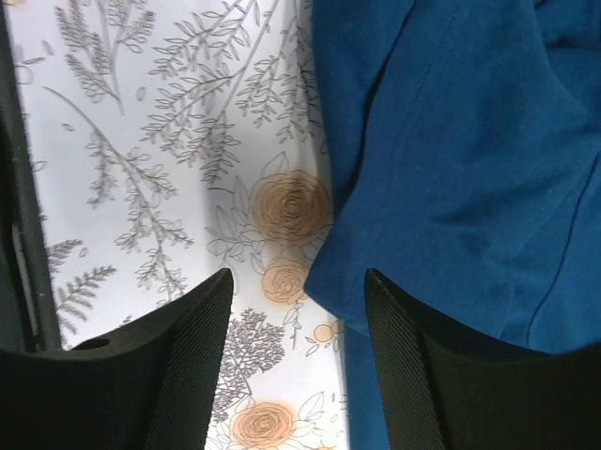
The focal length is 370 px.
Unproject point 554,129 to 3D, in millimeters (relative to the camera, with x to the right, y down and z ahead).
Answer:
(115, -45, 165)

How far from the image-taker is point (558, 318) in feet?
0.77

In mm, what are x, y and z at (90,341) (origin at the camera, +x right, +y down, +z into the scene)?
(-45, 24, 79)

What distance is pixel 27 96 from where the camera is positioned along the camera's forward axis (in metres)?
0.15

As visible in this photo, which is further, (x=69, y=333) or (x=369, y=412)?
(x=369, y=412)

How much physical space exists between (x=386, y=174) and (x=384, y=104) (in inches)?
1.17

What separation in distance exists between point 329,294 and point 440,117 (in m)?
0.10

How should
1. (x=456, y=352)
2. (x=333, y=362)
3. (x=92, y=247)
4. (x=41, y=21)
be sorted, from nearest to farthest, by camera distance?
(x=456, y=352) → (x=41, y=21) → (x=92, y=247) → (x=333, y=362)

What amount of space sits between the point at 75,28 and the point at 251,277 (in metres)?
0.13

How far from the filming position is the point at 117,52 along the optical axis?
0.15 metres

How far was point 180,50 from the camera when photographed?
150mm

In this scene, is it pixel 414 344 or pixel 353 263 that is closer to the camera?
pixel 414 344

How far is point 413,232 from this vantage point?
18.6 centimetres

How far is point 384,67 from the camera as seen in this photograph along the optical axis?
15.2cm

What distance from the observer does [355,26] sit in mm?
139

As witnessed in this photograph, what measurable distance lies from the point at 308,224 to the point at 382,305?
0.08m

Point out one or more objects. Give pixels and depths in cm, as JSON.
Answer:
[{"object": "blue t-shirt", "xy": [451, 141], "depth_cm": 17.2}]

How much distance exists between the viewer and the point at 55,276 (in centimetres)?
17.6
